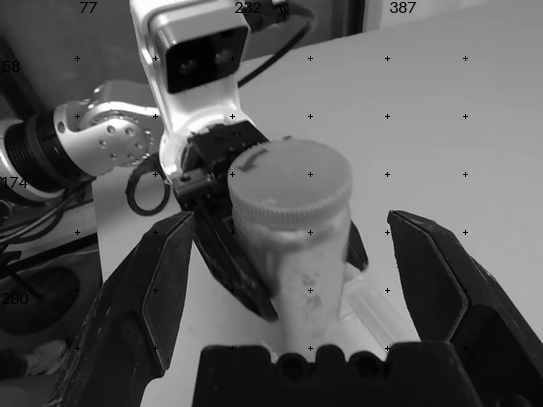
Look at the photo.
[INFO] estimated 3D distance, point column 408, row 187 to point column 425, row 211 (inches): 1.8
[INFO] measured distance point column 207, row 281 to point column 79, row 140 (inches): 7.8
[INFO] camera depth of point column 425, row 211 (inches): 15.2
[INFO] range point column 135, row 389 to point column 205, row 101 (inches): 5.9
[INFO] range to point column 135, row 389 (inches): 3.2
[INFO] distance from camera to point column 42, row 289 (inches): 39.0
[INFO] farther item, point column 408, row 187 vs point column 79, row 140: point column 408, row 187
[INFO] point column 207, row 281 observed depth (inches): 14.2
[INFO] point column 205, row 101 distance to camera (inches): 7.5
